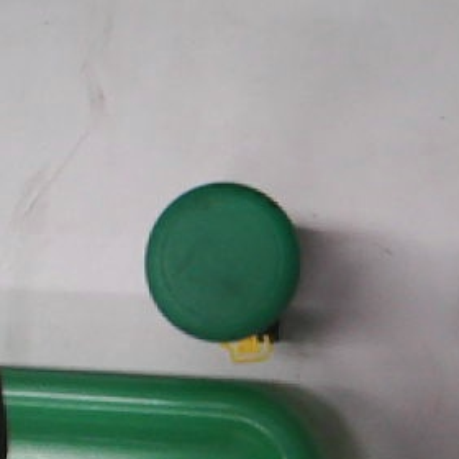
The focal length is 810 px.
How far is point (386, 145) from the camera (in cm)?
27.7
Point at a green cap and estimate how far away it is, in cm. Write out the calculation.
Pixel: (222, 264)
Endpoints: (222, 184), (222, 341)
Span in the image = 341 − 184 = 157 px
Real span ≈ 3.8 cm
Depth = focal length × real span ÷ span in the image = 810 × 3.8 ÷ 157 = 19.6 cm
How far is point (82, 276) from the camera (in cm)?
26.9
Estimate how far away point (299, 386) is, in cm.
26.0
